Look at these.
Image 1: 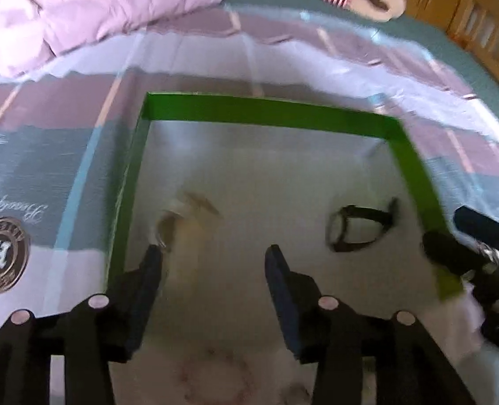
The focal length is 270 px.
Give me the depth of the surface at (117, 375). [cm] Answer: ~15.8 centimetres.
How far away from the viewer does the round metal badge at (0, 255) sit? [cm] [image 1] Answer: ~17.5 centimetres.
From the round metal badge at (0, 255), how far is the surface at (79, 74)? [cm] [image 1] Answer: ~29.2 centimetres.
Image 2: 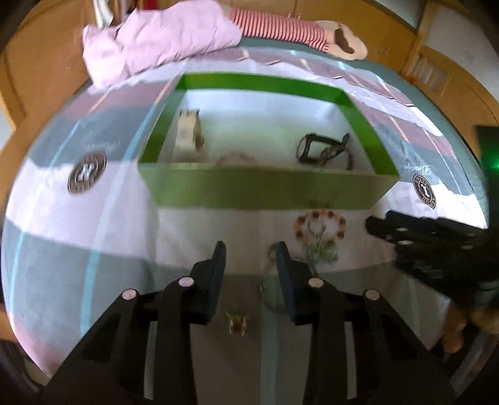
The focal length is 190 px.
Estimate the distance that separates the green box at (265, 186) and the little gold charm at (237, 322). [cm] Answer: ~12.5 centimetres.
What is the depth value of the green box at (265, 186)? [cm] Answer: ~17.3 centimetres.
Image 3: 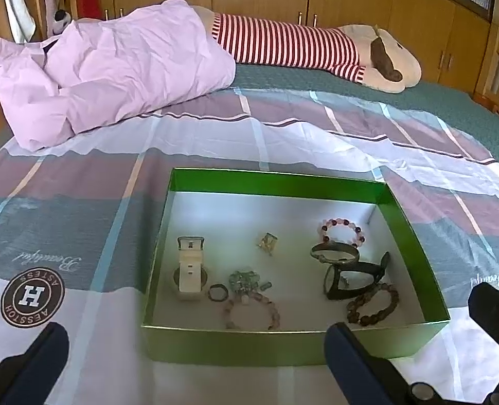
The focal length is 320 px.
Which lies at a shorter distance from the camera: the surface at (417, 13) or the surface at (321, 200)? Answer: The surface at (321, 200).
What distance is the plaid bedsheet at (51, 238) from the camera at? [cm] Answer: ~33.9 centimetres.
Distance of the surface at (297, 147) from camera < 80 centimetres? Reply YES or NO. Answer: YES.
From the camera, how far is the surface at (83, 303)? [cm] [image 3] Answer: ~28.1 centimetres.
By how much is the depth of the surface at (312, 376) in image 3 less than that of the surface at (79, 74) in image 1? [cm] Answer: 6.4 centimetres.
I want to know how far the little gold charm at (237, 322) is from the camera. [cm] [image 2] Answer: ~14.0 centimetres.
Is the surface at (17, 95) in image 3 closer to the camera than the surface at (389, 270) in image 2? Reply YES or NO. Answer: NO.
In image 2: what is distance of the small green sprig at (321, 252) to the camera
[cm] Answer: ~19.1 centimetres.
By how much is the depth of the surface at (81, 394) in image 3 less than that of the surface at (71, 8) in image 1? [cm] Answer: 8.6 centimetres.
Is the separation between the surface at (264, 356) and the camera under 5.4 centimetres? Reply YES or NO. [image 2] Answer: NO.
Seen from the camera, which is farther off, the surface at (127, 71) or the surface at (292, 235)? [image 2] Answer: The surface at (127, 71).
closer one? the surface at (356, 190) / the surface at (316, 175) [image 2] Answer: The surface at (316, 175).
